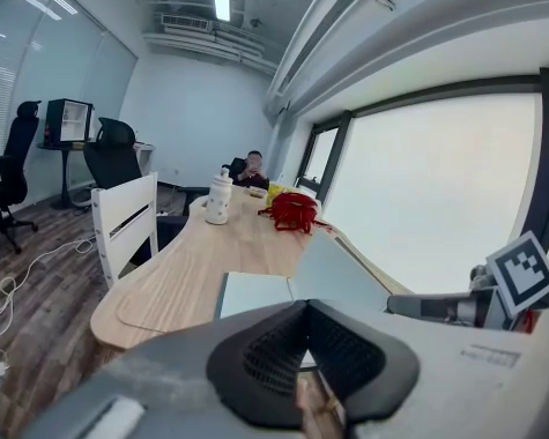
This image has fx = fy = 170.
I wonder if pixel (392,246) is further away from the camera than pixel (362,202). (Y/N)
N.
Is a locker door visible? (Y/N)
N.
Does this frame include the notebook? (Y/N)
Y.
